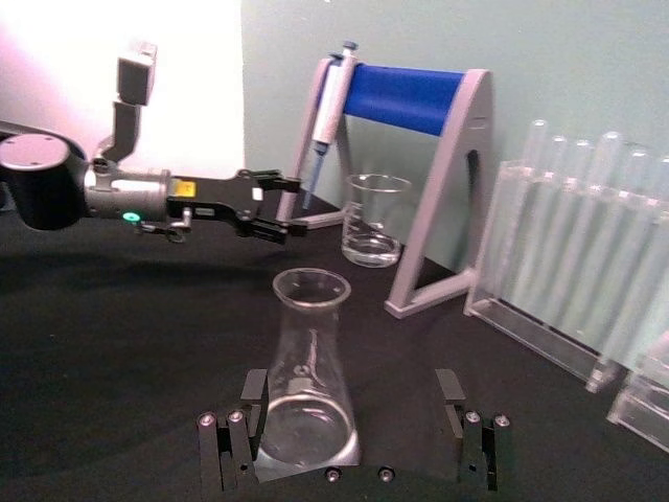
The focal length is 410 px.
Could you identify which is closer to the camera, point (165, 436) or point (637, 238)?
point (165, 436)

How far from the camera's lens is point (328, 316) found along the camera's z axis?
0.774 feet

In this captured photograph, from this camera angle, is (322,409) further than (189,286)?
No

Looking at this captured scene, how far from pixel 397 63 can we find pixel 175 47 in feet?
2.003

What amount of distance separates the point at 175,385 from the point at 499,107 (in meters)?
0.470

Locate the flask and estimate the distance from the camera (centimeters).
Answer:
(305, 378), 23.8 centimeters

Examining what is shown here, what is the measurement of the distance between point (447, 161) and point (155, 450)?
1.220 ft

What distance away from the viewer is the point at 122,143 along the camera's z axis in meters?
0.373

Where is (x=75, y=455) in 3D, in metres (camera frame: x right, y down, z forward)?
(-0.183, 0.146, 0.292)

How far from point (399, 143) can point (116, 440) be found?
0.538 meters

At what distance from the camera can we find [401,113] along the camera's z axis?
0.491 meters

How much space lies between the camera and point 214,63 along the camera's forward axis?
1.019 metres

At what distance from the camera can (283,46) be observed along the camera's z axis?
2.897 ft

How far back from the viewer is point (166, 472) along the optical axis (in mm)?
285

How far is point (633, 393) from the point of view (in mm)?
352

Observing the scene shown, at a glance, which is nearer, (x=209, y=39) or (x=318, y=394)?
(x=318, y=394)

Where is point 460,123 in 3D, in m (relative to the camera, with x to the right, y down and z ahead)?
(0.131, -0.130, 0.419)

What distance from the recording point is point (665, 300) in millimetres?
390
